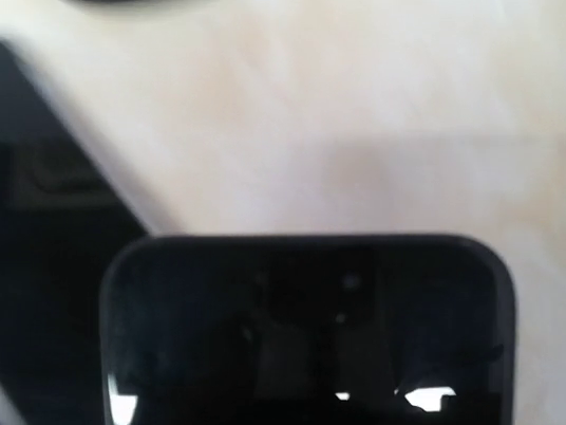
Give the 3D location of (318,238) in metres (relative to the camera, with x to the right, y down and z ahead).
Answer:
(0.006, 0.004, 0.084)

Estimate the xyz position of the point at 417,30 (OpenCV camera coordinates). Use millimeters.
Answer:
(43, -58, 164)

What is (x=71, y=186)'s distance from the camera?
0.526ft

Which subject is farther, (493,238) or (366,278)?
(493,238)

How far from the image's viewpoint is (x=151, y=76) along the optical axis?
173mm

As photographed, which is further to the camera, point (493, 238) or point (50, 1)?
point (50, 1)

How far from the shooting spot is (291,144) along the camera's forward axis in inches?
6.35

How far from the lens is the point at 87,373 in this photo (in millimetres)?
147

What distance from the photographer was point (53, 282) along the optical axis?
0.507 ft

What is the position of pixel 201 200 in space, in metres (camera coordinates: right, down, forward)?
(-0.025, -0.004, 0.162)

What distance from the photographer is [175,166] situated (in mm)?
165

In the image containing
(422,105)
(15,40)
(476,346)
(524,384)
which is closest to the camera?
(476,346)

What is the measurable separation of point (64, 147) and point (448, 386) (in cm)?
13.5

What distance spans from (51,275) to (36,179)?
3.2 centimetres

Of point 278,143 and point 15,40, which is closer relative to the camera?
point 278,143

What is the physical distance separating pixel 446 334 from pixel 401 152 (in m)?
0.08

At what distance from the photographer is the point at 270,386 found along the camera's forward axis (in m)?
0.08

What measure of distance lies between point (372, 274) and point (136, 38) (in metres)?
0.13

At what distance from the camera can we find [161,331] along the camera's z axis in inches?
3.44

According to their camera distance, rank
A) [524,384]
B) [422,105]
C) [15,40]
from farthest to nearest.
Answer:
[15,40] > [422,105] > [524,384]

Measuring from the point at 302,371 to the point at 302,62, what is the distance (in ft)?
0.36

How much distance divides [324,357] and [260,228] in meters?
0.08

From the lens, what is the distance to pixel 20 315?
0.15 metres
